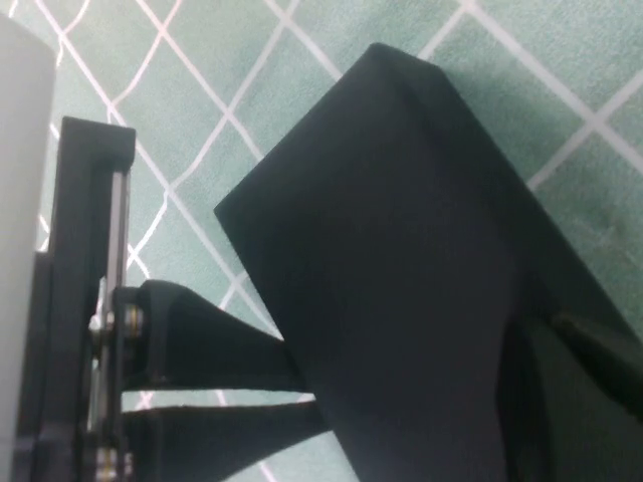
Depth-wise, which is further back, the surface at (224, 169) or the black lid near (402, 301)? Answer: The surface at (224, 169).
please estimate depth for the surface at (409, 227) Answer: 14.4 centimetres.
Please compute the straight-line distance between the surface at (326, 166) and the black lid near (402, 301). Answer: 4.0 centimetres.
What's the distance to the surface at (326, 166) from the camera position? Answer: 15.7 centimetres.
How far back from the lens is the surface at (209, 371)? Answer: 15.5 centimetres.
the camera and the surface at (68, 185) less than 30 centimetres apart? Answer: Yes.
